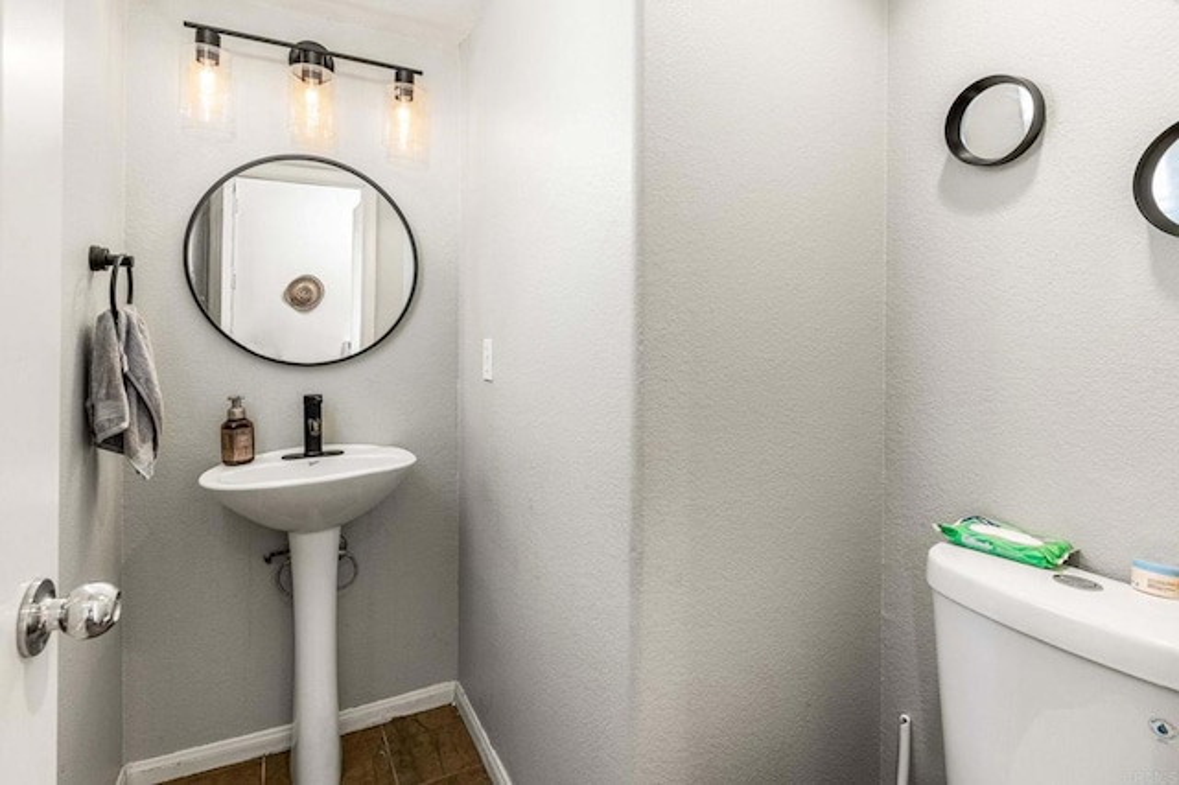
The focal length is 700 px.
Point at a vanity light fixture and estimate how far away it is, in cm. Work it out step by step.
Position in the image: (308, 93)
Endpoints: (186, 65), (426, 118)
Apparent size = √((426 − 186)² + (118 − 65)²) = 246 px
Real size ≈ 60.3 cm
Depth = focal length × real size ÷ apparent size = 700 × 60.3 ÷ 246 = 171.6 cm
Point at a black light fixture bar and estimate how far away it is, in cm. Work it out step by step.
Position in the image: (297, 46)
Endpoints: (185, 23), (420, 72)
Apparent size = √((420 − 185)² + (72 − 23)²) = 240 px
Real size ≈ 57.8 cm
Depth = focal length × real size ÷ apparent size = 700 × 57.8 ÷ 240 = 168.6 cm
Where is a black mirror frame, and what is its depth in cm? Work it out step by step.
Position in the image: (315, 161)
Endpoints: (188, 220), (417, 284)
Apparent size = √((417 − 188)² + (284 − 220)²) = 238 px
Real size ≈ 62.5 cm
Depth = focal length × real size ÷ apparent size = 700 × 62.5 ÷ 238 = 183.8 cm
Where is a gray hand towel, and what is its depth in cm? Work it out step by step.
Position in the image: (126, 391)
Endpoints: (120, 310), (144, 478)
Apparent size = √((144 − 120)² + (478 − 310)²) = 170 px
Real size ≈ 32.2 cm
Depth = focal length × real size ÷ apparent size = 700 × 32.2 ÷ 170 = 132.6 cm
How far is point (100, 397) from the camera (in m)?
1.29
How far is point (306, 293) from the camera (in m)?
1.74
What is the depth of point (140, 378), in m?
1.34
